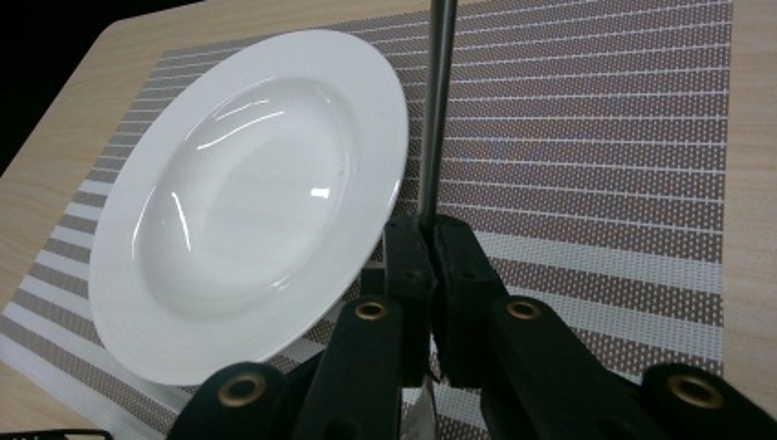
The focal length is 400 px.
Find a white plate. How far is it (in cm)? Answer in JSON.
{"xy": [251, 198], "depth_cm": 24.4}
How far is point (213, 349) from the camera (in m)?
0.18
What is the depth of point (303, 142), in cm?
24.5
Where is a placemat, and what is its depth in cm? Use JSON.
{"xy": [583, 164], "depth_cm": 17.6}
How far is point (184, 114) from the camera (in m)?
0.27
